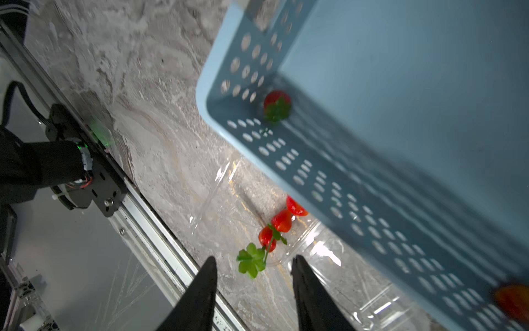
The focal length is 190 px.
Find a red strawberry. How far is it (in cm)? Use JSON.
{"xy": [278, 104], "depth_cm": 16.9}
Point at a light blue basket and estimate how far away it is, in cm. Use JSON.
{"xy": [397, 149], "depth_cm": 15.9}
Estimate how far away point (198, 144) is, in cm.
23.0
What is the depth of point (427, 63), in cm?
14.3
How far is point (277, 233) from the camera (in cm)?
19.6
